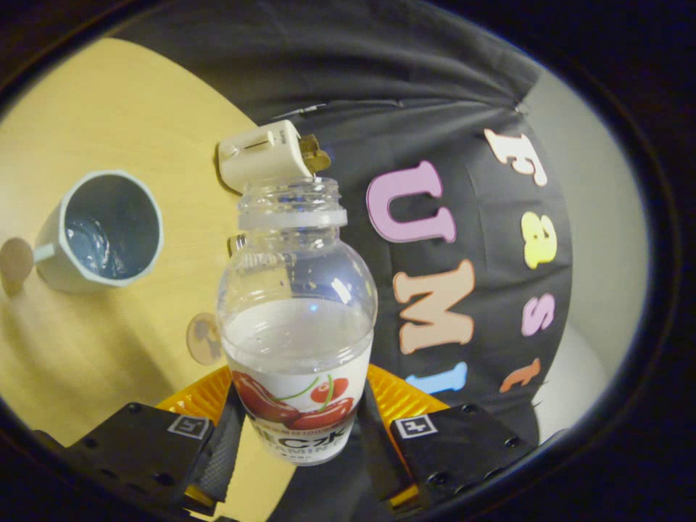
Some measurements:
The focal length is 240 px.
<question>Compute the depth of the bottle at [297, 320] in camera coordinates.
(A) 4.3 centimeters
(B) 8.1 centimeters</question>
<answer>B</answer>
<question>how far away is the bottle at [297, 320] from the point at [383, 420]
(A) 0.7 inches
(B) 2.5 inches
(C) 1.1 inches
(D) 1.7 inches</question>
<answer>B</answer>
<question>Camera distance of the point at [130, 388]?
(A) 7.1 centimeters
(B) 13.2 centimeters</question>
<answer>B</answer>
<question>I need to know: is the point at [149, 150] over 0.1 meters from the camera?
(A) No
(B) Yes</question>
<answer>B</answer>
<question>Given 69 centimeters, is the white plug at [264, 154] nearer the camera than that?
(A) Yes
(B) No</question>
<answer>A</answer>
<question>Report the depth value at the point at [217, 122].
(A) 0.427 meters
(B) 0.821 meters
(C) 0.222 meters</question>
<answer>A</answer>
